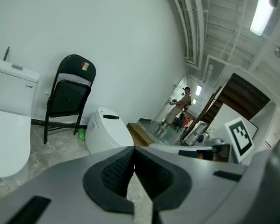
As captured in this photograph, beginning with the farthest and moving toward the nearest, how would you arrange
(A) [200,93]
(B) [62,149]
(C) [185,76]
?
1. (A) [200,93]
2. (C) [185,76]
3. (B) [62,149]

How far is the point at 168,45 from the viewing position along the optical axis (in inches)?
59.19

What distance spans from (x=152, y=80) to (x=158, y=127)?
194.0 centimetres

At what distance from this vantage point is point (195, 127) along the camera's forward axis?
2737mm

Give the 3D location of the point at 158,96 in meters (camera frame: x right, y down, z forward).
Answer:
(0.536, -0.417, 2.510)

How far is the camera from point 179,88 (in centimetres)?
337.0

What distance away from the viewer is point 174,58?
6.317ft

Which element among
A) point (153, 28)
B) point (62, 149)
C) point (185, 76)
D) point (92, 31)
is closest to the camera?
point (92, 31)

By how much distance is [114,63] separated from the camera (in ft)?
3.394

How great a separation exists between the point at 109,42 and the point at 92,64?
1.109 feet

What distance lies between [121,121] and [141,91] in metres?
0.807

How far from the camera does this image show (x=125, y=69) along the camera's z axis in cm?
121.1

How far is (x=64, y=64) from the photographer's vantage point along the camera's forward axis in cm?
53.4

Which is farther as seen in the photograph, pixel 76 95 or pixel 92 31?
pixel 76 95

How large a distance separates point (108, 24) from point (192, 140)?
321.0cm

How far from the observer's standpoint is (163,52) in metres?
1.516

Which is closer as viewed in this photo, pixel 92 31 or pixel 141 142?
pixel 92 31

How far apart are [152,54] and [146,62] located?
20.7 cm

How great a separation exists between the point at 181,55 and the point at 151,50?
4.296ft

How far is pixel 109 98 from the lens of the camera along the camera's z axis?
1.330 metres

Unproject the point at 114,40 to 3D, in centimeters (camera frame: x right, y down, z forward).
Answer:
(-29.2, -84.1, 82.1)

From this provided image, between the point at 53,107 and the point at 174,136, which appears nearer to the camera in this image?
the point at 53,107

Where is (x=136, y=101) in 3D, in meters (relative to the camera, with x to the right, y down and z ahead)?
(-0.081, -0.226, 1.890)
